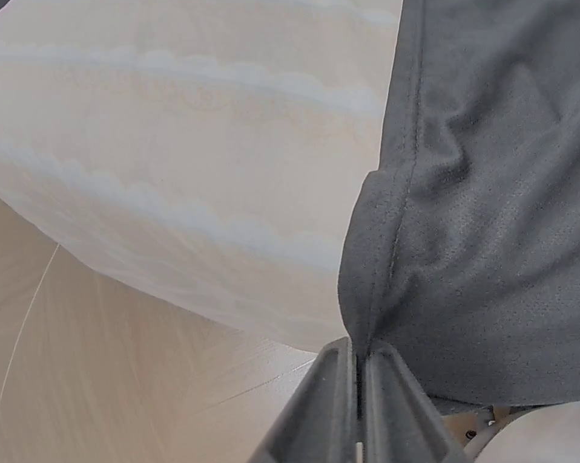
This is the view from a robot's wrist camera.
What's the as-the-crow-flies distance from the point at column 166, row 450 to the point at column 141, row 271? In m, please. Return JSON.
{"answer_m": 0.393}
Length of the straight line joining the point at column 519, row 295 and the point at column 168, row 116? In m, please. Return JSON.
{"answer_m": 0.177}
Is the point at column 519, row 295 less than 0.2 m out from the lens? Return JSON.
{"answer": true}
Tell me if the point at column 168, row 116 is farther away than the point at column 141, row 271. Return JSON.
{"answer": false}
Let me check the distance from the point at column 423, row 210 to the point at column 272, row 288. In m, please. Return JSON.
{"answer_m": 0.079}
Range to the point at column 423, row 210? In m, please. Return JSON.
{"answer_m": 0.114}
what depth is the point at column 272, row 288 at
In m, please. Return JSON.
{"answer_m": 0.152}
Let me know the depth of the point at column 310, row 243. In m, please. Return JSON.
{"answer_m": 0.128}
